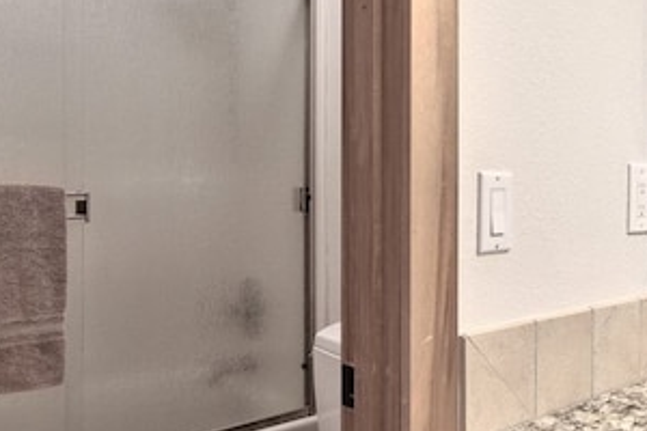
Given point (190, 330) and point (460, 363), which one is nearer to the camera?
point (460, 363)

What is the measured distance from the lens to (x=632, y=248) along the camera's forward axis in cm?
102

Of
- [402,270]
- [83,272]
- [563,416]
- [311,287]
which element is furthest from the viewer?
[311,287]

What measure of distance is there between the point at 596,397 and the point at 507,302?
251 millimetres

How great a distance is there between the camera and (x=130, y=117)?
2.00m

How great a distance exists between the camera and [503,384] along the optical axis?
81 centimetres

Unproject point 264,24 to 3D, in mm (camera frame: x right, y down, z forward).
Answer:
(-203, -675, 2192)

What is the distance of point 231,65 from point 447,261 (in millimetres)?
1602

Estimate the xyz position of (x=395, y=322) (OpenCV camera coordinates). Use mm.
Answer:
(84, 119, 713)

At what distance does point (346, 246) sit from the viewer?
2.53ft

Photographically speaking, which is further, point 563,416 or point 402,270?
point 563,416

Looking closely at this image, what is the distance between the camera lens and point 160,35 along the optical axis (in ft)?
6.63

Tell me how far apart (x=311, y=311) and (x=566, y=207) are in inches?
60.0

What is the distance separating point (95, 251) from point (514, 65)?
1.51 meters

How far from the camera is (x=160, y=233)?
2061mm

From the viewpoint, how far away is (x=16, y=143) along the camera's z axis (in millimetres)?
1823

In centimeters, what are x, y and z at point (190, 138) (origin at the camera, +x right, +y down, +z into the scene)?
(-43, -26, 210)

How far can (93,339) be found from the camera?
1.97m

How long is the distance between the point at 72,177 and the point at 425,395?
59.0 inches

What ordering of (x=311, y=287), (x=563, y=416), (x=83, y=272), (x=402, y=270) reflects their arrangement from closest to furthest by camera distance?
(x=402, y=270) < (x=563, y=416) < (x=83, y=272) < (x=311, y=287)

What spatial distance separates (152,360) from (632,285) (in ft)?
4.99

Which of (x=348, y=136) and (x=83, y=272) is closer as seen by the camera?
(x=348, y=136)

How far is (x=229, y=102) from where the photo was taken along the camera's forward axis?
2.17 m
